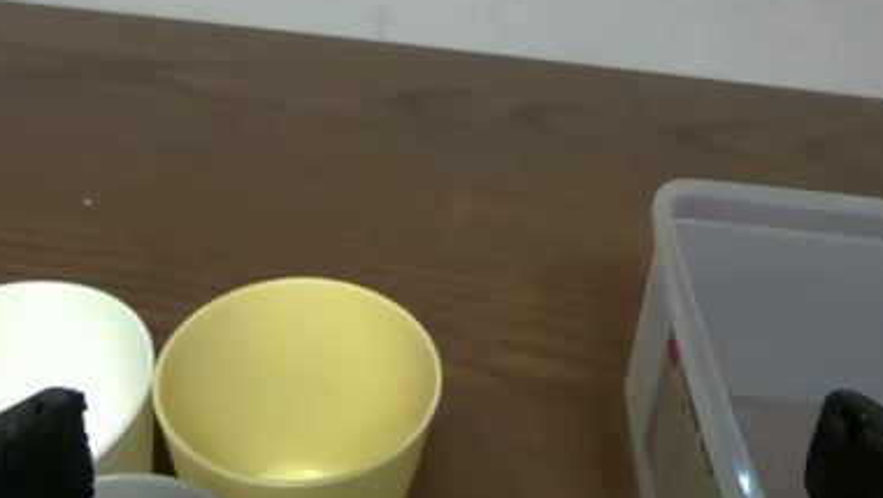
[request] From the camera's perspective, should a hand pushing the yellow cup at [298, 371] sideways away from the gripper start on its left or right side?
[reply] right
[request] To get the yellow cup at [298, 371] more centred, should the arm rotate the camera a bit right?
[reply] no
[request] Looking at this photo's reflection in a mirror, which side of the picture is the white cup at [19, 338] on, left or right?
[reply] right
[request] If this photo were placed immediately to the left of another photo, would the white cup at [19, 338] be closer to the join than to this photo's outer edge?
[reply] no
